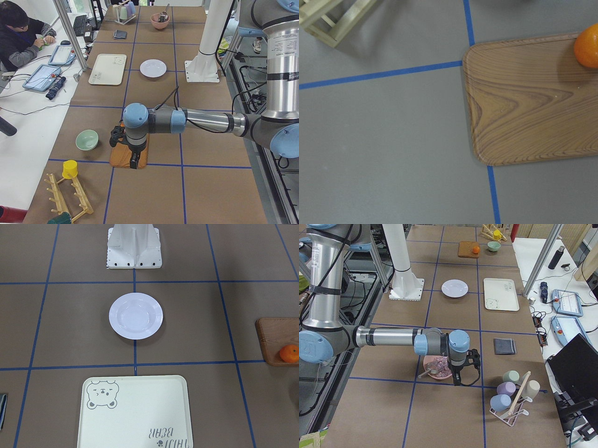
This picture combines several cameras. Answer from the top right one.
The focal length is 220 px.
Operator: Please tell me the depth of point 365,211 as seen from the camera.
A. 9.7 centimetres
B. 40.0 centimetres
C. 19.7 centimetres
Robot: B. 40.0 centimetres
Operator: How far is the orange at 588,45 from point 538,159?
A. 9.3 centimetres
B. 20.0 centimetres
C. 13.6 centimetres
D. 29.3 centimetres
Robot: B. 20.0 centimetres
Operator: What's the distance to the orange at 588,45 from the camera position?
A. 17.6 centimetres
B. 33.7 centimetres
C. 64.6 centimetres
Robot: B. 33.7 centimetres
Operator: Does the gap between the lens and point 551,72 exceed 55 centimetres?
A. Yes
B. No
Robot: B. No
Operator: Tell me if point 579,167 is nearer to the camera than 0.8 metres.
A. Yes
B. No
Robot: A. Yes
